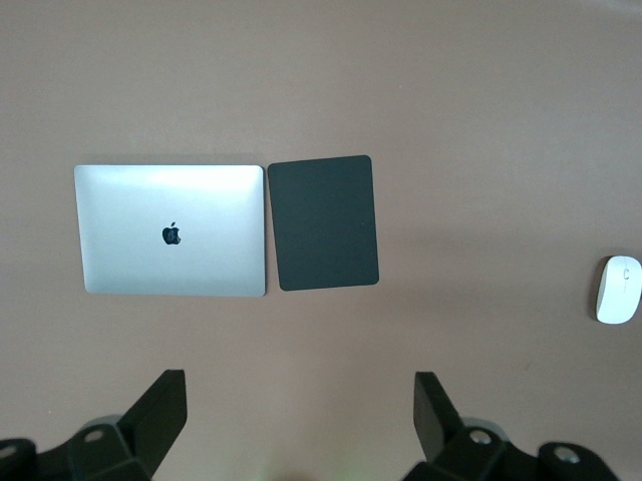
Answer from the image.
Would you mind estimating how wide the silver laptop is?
20.9 cm
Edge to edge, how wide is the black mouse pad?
16.2 cm
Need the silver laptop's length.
30.5 cm
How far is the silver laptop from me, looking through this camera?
62.6 cm
